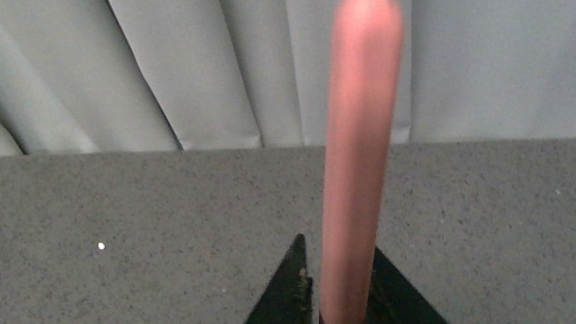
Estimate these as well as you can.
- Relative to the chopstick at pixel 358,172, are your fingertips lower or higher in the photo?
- Lower
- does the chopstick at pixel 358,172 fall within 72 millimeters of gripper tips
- Yes
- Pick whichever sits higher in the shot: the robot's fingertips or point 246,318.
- The robot's fingertips
